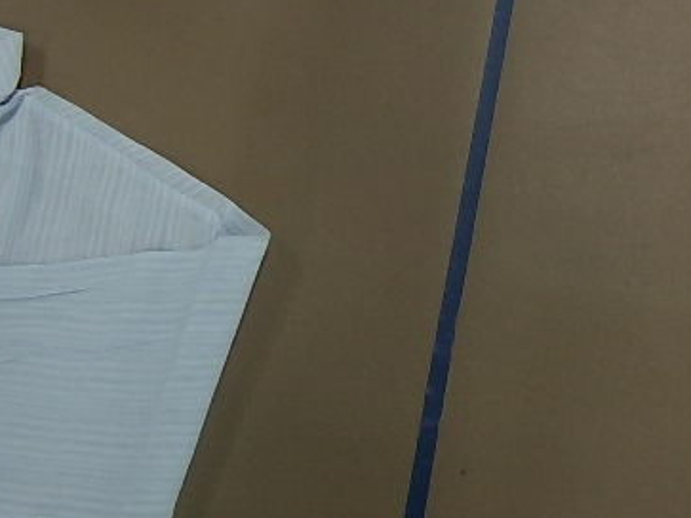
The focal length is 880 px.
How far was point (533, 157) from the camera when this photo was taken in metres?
0.48

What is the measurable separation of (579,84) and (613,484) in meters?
0.22

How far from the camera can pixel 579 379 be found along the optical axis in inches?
17.74

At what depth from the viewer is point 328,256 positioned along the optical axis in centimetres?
48.6

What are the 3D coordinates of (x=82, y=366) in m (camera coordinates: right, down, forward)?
(-0.142, 0.058, 0.486)

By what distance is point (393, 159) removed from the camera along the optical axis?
495 mm

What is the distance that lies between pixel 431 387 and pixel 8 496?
0.23 meters

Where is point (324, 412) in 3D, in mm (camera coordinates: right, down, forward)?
(-11, 80, 464)

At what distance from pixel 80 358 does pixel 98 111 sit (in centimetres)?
14.8

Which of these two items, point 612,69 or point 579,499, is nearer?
point 579,499

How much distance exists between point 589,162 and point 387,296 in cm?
13.3

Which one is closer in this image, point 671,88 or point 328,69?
point 671,88

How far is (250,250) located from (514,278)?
143mm

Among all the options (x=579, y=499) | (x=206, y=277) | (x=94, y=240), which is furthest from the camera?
(x=94, y=240)

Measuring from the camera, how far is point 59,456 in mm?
473

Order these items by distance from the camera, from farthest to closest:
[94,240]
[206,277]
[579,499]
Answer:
[94,240], [206,277], [579,499]

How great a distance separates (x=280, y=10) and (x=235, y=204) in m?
0.12

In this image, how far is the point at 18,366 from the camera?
0.49 meters

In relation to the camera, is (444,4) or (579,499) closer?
(579,499)

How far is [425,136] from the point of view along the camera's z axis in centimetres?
49.5

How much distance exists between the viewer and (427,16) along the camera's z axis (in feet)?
1.68

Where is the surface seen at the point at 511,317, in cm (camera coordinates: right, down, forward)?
(8.8, 3.1, 46.3)

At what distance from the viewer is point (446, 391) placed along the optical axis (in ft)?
1.50
